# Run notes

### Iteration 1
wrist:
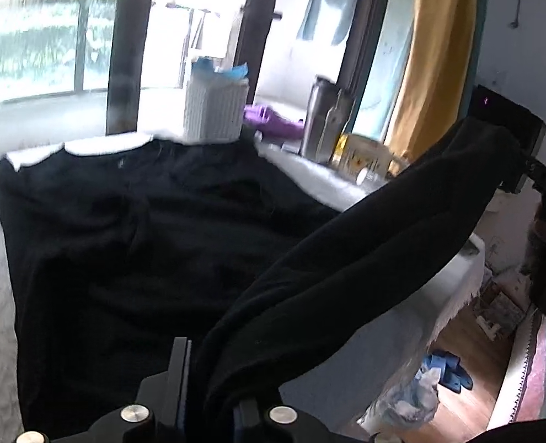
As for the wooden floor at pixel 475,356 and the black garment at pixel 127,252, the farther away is the wooden floor.

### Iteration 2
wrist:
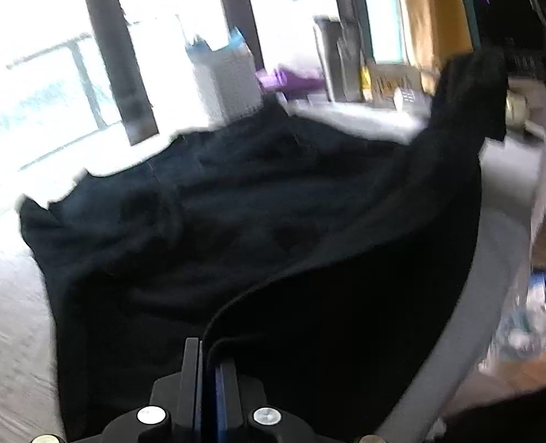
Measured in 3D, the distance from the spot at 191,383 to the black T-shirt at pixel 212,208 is 264 mm.
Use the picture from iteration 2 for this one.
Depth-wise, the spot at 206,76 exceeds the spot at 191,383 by 477 mm.
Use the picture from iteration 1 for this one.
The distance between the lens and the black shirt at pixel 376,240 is 127 mm.
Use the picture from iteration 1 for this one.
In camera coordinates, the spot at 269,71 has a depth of 2586 mm.
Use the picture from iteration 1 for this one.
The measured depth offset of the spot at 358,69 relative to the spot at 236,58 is 404 mm.
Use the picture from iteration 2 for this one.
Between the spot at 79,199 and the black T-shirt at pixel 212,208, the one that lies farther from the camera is the spot at 79,199.
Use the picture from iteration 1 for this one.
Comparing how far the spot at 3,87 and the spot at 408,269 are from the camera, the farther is the spot at 3,87.
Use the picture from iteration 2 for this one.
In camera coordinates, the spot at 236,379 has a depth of 91 mm.
